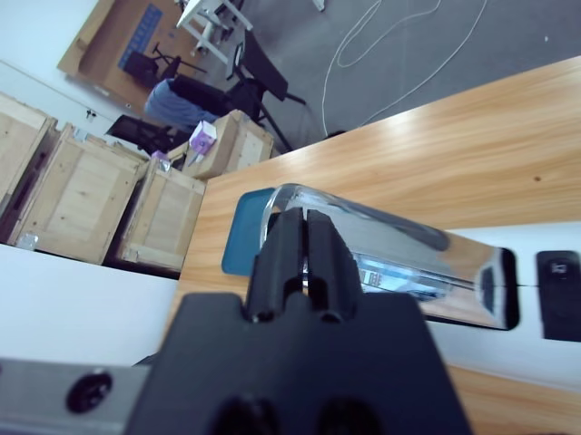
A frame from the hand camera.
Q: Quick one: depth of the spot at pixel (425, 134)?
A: 48.0 cm
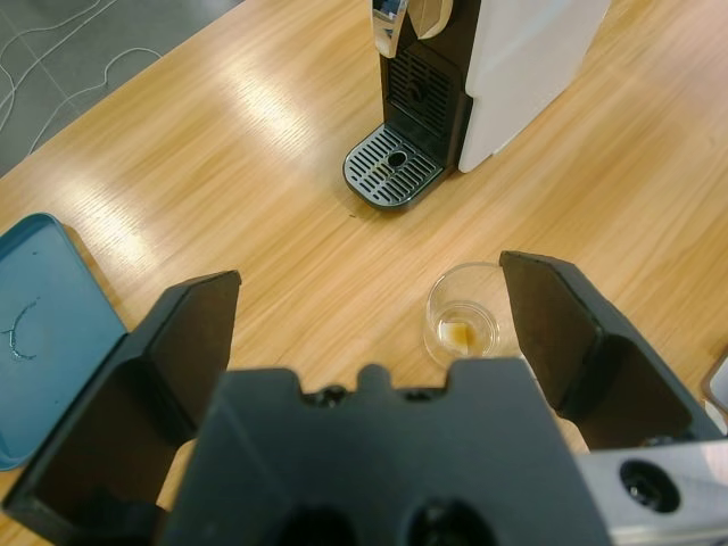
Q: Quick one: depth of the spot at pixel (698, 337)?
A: 28.3 cm
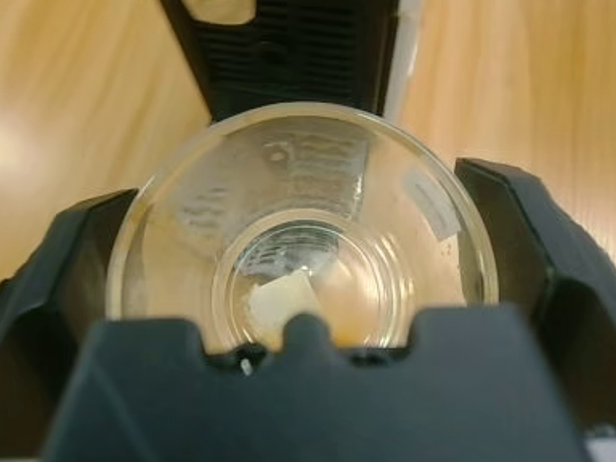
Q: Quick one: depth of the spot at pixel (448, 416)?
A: 4.8 cm
